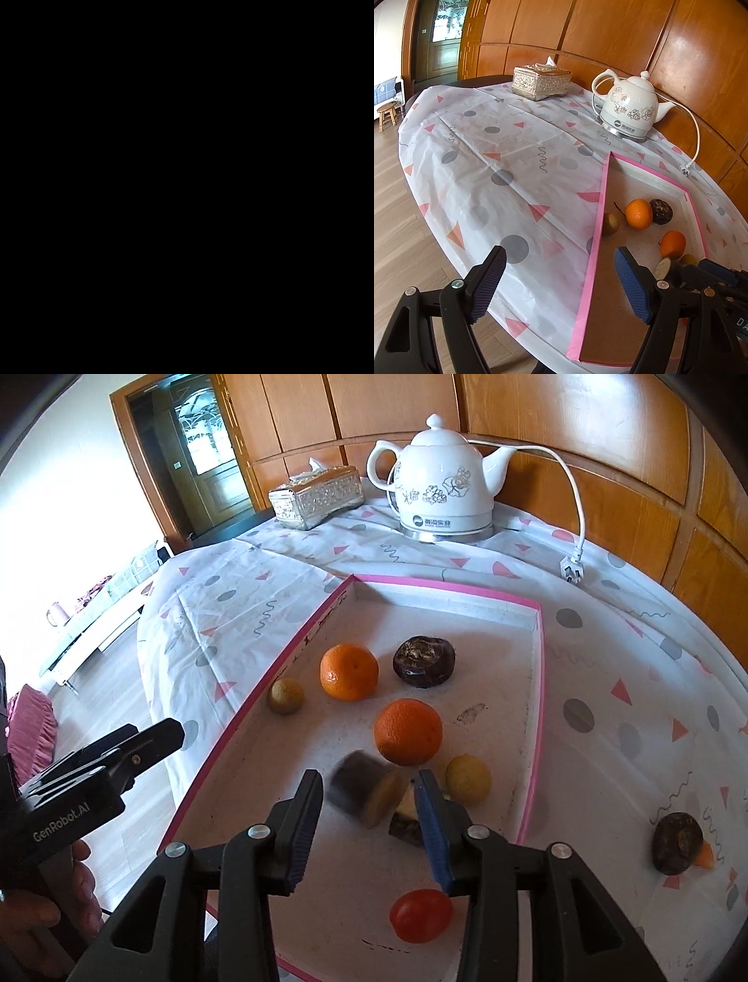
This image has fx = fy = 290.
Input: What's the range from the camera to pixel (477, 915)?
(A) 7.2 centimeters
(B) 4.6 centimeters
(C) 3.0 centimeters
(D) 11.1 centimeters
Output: B
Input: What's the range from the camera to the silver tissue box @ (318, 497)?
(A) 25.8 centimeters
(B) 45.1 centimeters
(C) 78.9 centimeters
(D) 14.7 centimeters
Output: B
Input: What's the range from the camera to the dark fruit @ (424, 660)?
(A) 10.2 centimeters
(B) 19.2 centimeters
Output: B
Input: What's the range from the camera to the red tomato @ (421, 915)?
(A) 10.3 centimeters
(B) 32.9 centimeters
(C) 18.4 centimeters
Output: A
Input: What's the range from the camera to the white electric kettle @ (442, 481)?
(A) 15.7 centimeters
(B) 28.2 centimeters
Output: B
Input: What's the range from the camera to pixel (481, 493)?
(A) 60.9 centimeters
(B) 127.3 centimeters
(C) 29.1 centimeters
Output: C
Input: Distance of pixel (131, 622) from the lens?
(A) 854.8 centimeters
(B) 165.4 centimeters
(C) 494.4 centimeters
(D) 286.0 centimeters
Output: B
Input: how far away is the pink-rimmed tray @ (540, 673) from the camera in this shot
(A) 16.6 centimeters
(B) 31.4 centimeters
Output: A
